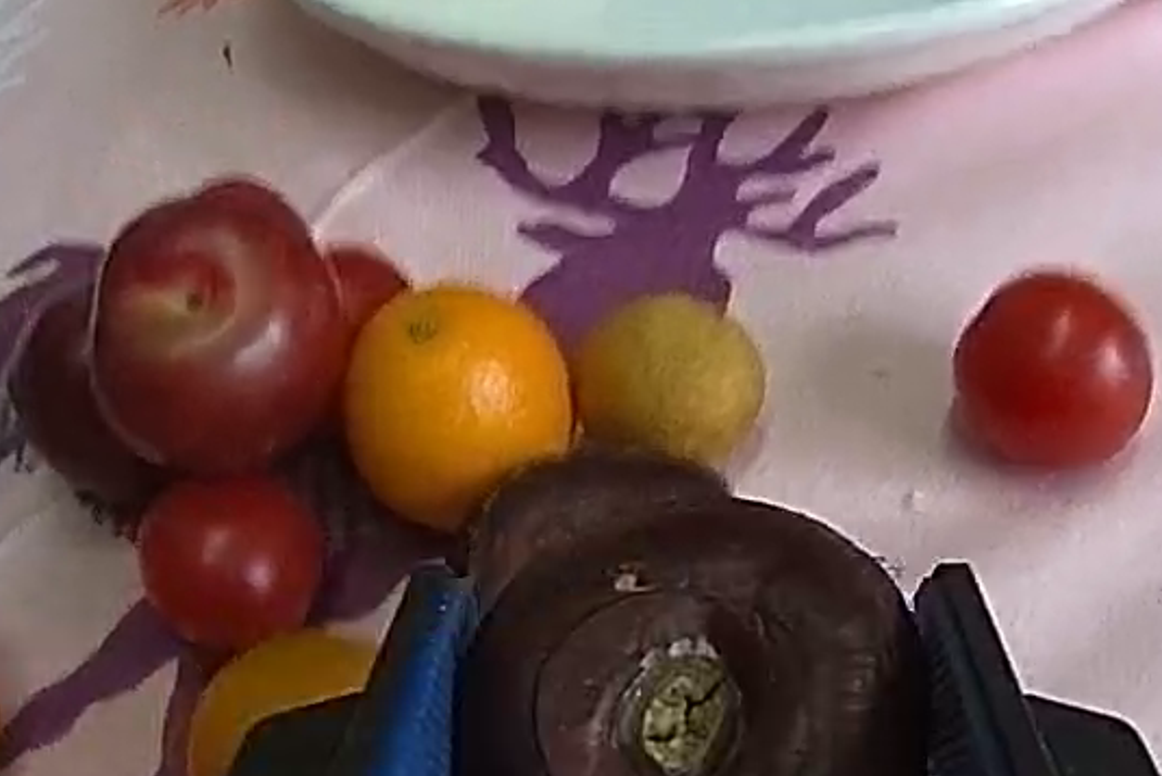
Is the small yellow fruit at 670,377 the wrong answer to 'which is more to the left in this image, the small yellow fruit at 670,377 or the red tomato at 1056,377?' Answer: no
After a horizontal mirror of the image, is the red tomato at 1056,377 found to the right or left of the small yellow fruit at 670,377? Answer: left
